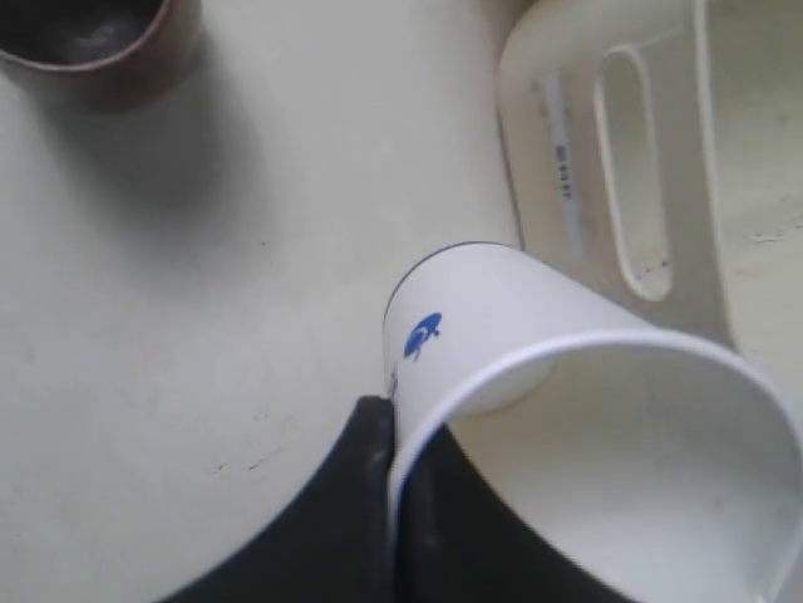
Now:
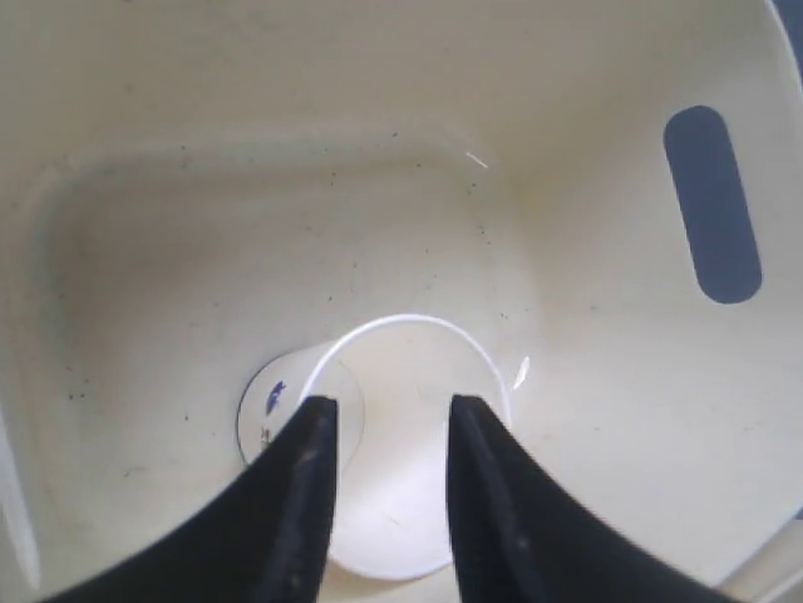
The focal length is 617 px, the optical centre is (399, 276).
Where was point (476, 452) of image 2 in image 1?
on the gripper
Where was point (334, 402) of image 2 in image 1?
on the gripper
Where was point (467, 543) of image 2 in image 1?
on the gripper
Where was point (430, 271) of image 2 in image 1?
out of view
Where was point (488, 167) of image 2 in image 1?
out of view
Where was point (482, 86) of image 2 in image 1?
out of view
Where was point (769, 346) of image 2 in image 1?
out of view
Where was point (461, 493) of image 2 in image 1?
on the gripper
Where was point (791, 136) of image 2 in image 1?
out of view
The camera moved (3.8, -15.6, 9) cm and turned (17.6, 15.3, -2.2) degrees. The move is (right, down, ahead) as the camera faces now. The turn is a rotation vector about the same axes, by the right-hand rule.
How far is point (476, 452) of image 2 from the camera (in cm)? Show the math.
Same point in image 1: it moves with the camera, so can't triangulate
Depth ≈ 9.4 cm
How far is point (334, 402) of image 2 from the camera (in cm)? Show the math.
Same point in image 1: it moves with the camera, so can't triangulate
Depth ≈ 11.3 cm
